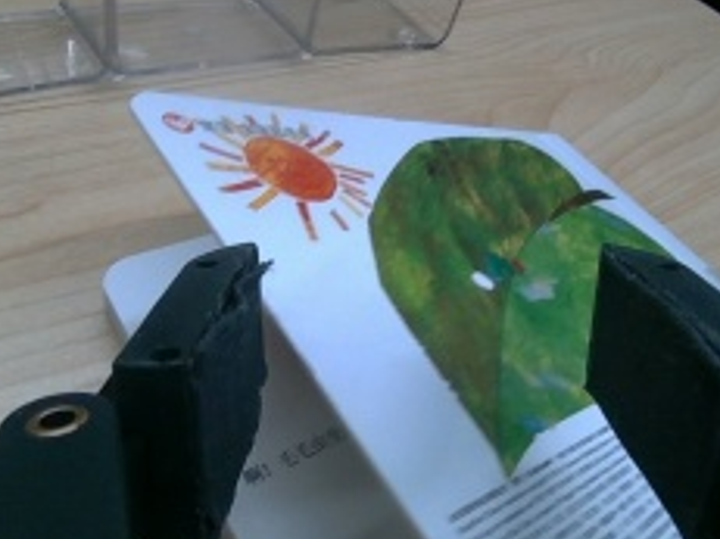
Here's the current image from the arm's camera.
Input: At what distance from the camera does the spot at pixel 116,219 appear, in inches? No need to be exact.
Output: approx. 8 in
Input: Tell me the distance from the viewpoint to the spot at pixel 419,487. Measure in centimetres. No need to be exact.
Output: approx. 9 cm
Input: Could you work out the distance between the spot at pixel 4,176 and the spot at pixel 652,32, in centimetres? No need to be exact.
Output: approx. 37 cm
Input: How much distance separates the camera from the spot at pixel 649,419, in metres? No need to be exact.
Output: approx. 0.08 m
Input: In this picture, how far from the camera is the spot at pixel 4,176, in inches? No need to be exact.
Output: approx. 8 in
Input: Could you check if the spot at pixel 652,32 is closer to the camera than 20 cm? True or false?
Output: false
